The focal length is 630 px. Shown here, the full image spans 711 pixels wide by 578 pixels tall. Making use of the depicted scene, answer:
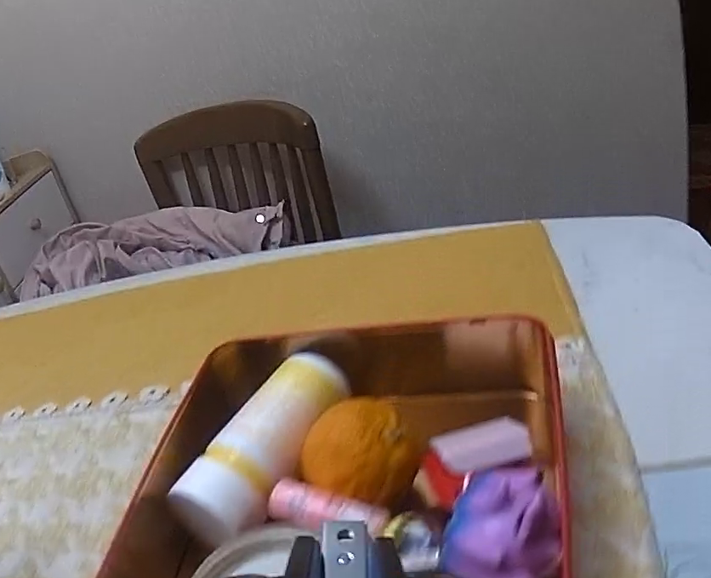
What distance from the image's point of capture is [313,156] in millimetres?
1007

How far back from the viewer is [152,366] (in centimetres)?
46.7

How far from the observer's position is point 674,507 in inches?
10.33

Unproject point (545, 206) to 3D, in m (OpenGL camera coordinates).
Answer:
(0.383, 0.176, -1.246)

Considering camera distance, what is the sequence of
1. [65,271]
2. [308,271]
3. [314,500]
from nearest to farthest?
[314,500], [308,271], [65,271]

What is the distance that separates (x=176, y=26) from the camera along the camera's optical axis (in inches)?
43.77

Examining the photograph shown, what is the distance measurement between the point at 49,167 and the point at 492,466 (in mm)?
1248

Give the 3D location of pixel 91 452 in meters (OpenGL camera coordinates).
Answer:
(-0.180, -0.106, -0.394)

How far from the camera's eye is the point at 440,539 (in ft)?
0.818

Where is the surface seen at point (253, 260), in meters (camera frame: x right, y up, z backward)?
(-0.093, 0.027, -0.582)

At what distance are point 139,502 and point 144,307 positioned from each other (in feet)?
1.051

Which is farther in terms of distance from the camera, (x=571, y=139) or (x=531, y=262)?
(x=571, y=139)

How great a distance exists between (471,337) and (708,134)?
2756 mm

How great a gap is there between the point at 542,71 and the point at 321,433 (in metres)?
1.026

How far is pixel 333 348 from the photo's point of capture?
33.8 cm

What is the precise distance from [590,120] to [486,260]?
0.811 metres

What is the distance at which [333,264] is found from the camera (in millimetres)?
532

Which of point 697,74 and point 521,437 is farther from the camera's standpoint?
point 697,74

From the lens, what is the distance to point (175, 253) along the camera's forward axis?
108.9 centimetres

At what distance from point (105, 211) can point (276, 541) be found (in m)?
1.215

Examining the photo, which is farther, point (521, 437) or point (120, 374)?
point (120, 374)

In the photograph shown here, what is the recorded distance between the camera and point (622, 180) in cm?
120.2

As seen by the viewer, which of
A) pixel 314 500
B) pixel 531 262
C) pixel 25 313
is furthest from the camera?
pixel 25 313
